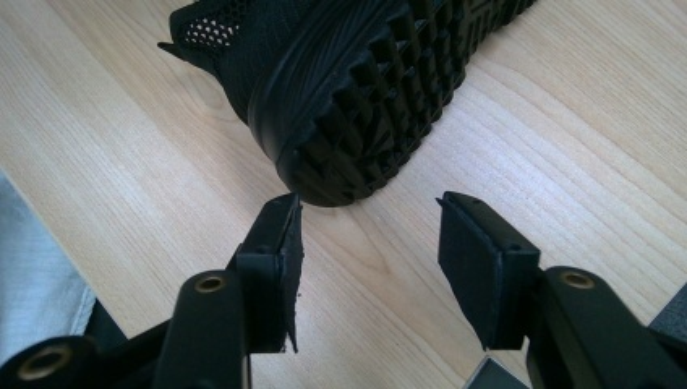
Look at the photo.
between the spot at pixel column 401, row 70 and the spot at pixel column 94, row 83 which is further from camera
The spot at pixel column 94, row 83.

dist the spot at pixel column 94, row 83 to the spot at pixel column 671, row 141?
0.317 m.

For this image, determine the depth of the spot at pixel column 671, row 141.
0.179 m.

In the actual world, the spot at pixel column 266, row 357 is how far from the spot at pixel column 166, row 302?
0.059 m.

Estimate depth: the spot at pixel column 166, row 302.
0.178 m.

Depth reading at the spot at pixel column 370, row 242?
0.178 m.

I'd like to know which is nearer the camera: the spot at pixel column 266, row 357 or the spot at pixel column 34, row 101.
The spot at pixel column 266, row 357.

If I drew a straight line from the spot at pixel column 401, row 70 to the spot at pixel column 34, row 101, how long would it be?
0.219 m.

